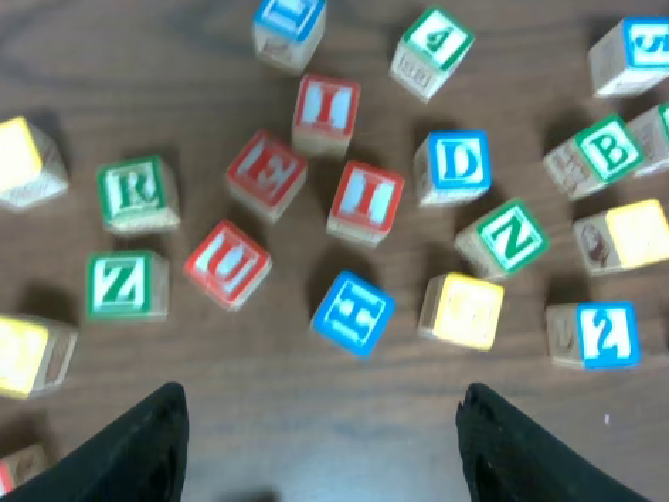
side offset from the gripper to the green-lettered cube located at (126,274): Left by 8.9 centimetres.
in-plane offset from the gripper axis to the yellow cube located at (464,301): Right by 6.9 centimetres / down by 4.8 centimetres.
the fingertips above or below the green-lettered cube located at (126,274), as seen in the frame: Below.
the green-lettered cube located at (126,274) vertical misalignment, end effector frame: Down by 3.2 centimetres.
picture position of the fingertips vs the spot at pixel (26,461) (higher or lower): Higher.
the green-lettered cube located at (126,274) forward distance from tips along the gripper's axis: 11.4 centimetres.
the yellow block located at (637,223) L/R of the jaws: Right.
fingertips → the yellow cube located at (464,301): 14.3 centimetres.
